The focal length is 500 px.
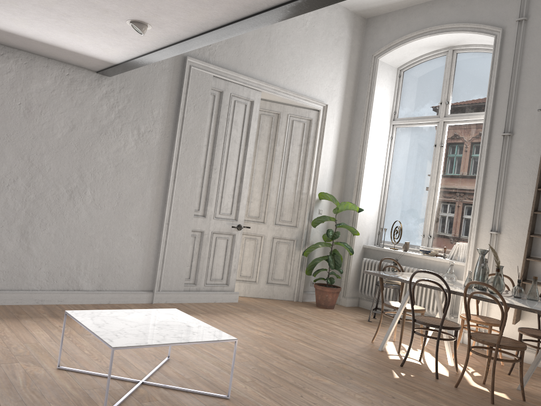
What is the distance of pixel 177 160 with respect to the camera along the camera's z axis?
235 inches

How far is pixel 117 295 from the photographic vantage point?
5.59 m

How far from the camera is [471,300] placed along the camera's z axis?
6.00 meters

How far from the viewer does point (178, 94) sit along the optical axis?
5.92 metres

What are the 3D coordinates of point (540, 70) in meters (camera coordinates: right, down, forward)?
(3.05, -1.50, 5.70)

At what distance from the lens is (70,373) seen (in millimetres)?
3349

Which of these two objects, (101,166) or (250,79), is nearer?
(101,166)

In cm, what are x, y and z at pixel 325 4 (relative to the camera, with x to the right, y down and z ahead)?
(31, -112, 283)

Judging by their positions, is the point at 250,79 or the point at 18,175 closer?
the point at 18,175

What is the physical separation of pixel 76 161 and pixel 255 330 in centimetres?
256

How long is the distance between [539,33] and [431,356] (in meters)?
3.83

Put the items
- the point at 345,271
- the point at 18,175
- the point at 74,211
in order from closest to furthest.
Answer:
the point at 18,175 < the point at 74,211 < the point at 345,271

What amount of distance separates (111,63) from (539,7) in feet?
15.8

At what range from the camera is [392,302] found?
546 centimetres

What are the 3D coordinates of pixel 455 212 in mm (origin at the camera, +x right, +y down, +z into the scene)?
(2516, 128, 6861)

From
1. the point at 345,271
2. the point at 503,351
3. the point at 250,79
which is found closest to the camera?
the point at 503,351

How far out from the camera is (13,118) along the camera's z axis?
4.84 metres

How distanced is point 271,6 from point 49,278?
369 cm

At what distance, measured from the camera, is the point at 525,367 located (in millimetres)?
5223

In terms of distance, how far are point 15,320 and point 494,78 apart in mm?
5801

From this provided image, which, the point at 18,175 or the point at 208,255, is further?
the point at 208,255

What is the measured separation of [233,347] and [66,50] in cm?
310

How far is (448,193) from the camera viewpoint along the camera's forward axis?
22.9ft
